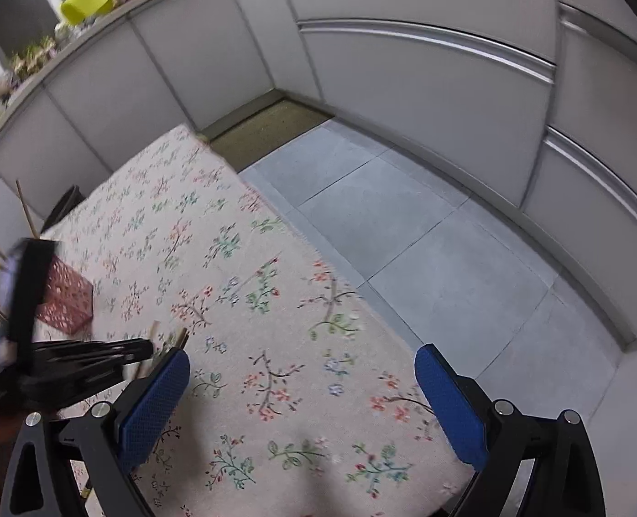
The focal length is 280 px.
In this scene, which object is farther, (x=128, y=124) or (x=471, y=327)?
(x=128, y=124)

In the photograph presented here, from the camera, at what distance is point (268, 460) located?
0.16 meters

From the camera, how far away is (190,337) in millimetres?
237

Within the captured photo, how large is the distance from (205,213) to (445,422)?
1.088ft

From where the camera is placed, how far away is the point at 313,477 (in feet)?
0.49

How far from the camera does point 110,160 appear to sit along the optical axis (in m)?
0.87

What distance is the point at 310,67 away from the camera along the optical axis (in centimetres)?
77.6

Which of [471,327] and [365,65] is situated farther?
[365,65]

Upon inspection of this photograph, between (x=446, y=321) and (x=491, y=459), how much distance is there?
50.3 centimetres

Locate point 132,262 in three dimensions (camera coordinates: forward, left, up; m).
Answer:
(0.325, 0.254, -0.003)

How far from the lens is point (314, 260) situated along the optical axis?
0.25 meters

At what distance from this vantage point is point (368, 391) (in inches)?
6.88

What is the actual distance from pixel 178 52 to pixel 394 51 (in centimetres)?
82.2

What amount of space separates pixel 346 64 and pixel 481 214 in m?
0.53

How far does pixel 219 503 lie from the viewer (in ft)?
0.47

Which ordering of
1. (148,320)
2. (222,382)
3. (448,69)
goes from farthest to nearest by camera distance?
(448,69), (148,320), (222,382)

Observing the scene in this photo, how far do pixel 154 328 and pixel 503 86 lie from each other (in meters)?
0.61

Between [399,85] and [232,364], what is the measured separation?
65.3 centimetres

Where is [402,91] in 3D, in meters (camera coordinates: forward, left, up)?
(0.557, -0.200, 0.394)

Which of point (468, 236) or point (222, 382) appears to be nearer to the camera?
point (222, 382)

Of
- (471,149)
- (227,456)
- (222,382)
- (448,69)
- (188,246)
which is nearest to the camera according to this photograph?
(227,456)

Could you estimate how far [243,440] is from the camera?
6.83 inches

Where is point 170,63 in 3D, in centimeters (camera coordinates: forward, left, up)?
(77.3, 54.8, 76.4)
